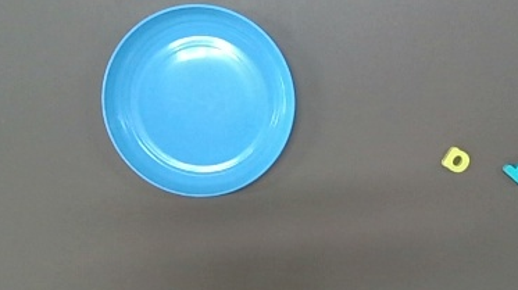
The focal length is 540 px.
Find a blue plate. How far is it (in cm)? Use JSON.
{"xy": [199, 97], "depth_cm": 56.9}
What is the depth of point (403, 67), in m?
0.571
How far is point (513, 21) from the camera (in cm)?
56.5
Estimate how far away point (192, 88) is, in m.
0.568
